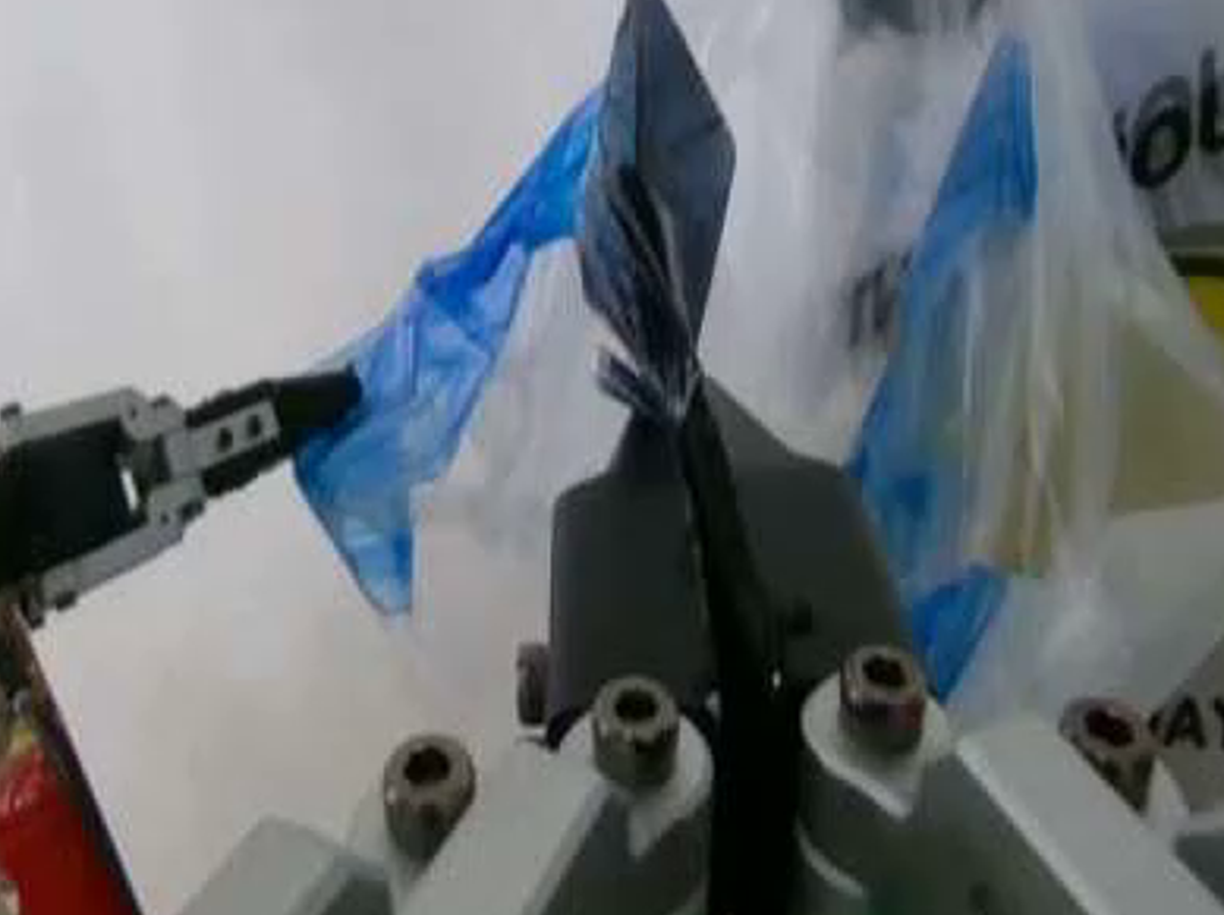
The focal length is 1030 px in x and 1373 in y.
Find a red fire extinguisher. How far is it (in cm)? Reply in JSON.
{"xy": [70, 907], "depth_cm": 85.2}
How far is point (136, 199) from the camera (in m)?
0.62
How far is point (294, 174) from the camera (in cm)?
55.8
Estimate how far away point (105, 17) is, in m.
0.60
